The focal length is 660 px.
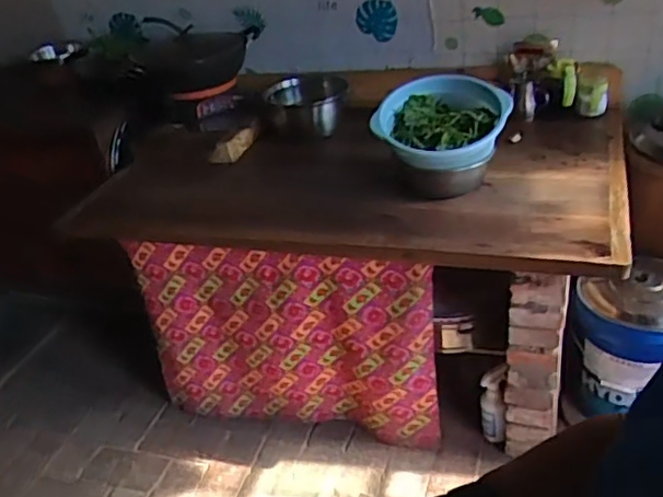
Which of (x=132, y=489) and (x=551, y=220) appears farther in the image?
(x=132, y=489)

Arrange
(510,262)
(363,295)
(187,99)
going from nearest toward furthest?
(510,262) < (363,295) < (187,99)

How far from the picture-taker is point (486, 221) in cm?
144.5

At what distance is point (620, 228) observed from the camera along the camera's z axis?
134.9 centimetres

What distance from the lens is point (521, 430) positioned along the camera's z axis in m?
1.667

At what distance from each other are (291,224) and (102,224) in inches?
18.08

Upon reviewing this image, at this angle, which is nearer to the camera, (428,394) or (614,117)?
(428,394)

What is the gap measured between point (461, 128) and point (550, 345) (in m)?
0.535

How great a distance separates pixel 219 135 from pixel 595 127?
1.111 meters

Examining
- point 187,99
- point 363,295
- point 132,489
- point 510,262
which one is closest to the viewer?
point 510,262

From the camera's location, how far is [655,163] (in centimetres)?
163.9

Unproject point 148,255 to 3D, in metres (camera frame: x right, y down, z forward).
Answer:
(-0.480, 0.019, 1.735)

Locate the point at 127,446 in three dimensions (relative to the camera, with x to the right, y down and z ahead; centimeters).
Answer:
(-61.8, 59.8, 200.4)

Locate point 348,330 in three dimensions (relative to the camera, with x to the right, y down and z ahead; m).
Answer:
(0.043, 0.206, 1.674)

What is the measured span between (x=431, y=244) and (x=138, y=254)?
0.797m

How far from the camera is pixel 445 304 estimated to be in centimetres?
166.9

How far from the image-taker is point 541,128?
1.893 m

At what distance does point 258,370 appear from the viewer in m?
1.863

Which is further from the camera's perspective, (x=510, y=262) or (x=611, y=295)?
(x=611, y=295)

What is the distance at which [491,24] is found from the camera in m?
2.003

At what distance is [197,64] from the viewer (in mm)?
2082

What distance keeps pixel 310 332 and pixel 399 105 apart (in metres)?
0.623

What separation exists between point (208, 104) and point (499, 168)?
3.131 ft
